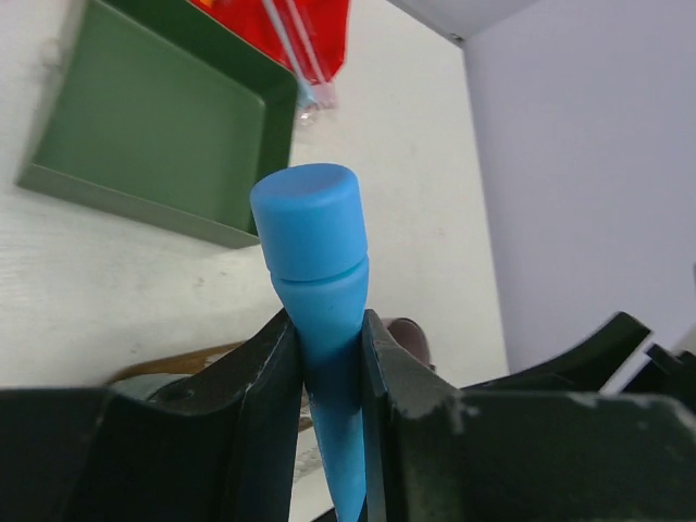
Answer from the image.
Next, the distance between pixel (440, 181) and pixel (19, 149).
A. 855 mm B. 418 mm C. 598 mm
C
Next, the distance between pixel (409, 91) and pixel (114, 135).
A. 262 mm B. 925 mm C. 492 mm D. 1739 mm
C
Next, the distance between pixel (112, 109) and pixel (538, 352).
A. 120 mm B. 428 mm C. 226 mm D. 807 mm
D
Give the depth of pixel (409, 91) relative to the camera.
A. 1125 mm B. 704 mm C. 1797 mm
B
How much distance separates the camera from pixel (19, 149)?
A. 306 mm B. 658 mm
A
